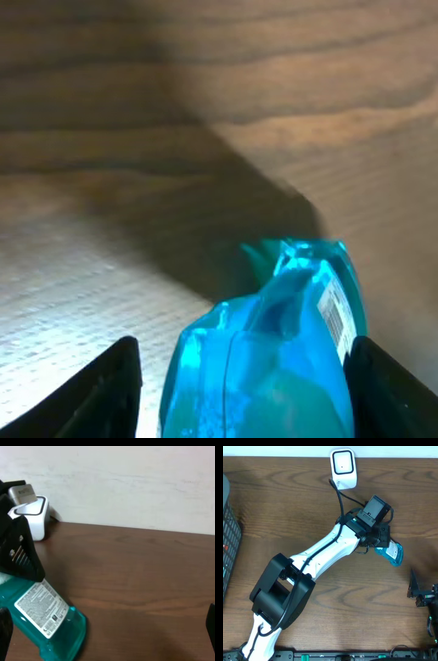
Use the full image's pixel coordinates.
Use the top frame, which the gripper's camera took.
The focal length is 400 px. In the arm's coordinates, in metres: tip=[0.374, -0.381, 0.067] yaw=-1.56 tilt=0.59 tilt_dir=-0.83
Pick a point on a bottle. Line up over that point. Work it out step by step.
Bottle: pixel (264, 354)
Where the gripper would land: (232, 359)
Error right in the picture: about -0.002 m
Error up in the picture: about 0.009 m
Picture right, in the arm's axes = (cos(yaw), sin(yaw)) = (cos(-1.56), sin(-1.56)) = (0.011, -1.000)
Picture up, in the arm's axes = (-sin(yaw), cos(yaw)) = (1.000, 0.011)
Move = error right * picture right + error up * picture up = -0.002 * (0.011, -1.000) + 0.009 * (1.000, 0.011) = (0.009, 0.002) m
New position = tip + move = (0.374, -0.381) + (0.009, 0.002) = (0.383, -0.379) m
Length of the move = sqrt(0.009^2 + 0.002^2) = 0.009 m
Lined up already (within 0.02 m)? 0.009 < 0.02, so yes
